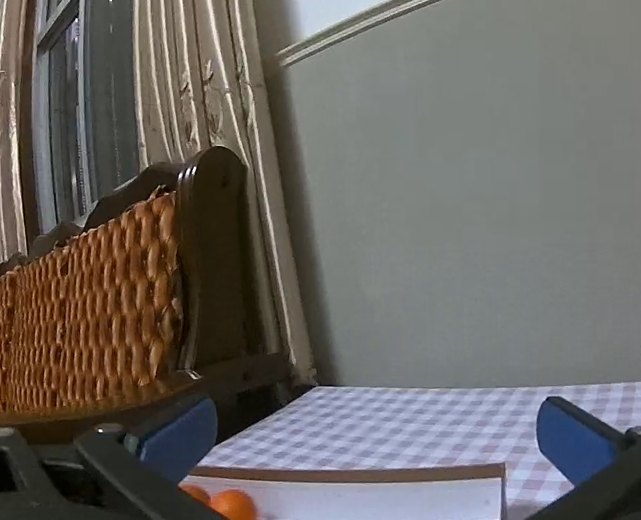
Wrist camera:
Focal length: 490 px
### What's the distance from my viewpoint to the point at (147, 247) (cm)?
It's 75.9 cm away.

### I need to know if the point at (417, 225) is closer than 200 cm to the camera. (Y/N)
Y

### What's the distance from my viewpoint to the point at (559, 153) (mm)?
Close to 528 mm.

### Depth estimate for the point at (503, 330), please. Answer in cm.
Roughly 59.3 cm from the viewpoint.

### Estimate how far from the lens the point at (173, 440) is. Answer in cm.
10.3 cm or so.

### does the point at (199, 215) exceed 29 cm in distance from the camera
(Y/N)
Y

